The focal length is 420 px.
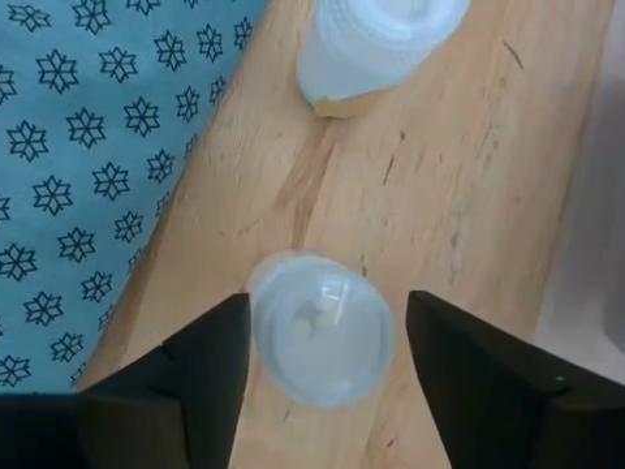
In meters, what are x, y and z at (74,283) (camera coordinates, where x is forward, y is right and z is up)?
(0.118, -0.069, -0.014)

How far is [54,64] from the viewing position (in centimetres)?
10.4

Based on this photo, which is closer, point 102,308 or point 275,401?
point 102,308

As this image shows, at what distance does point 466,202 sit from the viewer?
0.549 feet

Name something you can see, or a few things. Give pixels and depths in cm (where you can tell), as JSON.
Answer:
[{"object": "wood table", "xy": [481, 170], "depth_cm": 16.8}, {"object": "tiny white-capped clear vial", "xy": [319, 327]}, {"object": "teal patterned cloth", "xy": [26, 170], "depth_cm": 10.6}]

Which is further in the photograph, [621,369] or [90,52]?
[621,369]

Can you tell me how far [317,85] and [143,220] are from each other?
0.070 m

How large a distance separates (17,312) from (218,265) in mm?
63

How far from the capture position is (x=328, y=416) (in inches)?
6.32

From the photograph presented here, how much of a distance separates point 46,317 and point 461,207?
148mm

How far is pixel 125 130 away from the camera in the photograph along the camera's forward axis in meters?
0.115

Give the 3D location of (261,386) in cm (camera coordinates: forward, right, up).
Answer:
(15.6, -1.9, -5.7)

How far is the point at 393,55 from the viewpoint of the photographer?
0.344 ft

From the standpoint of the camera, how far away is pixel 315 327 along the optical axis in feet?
0.300

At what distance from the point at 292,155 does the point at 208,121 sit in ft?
0.107

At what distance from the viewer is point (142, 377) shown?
61 mm

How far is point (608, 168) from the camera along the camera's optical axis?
177 mm
